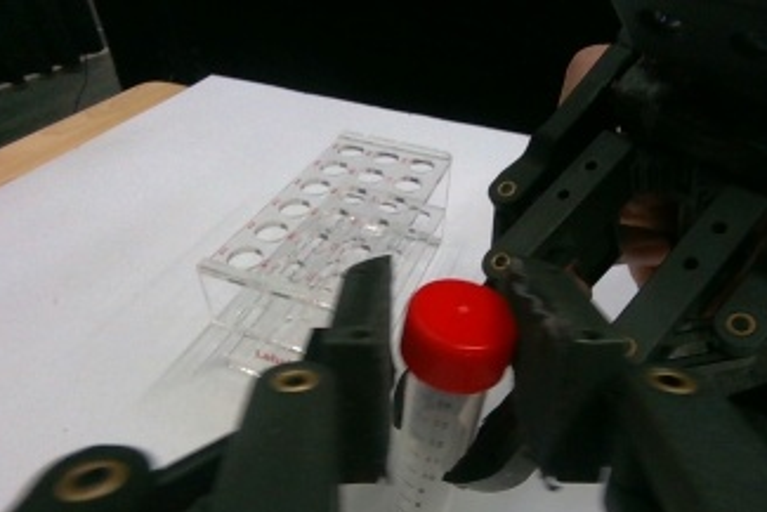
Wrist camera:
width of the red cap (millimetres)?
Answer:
20
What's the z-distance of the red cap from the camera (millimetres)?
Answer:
92
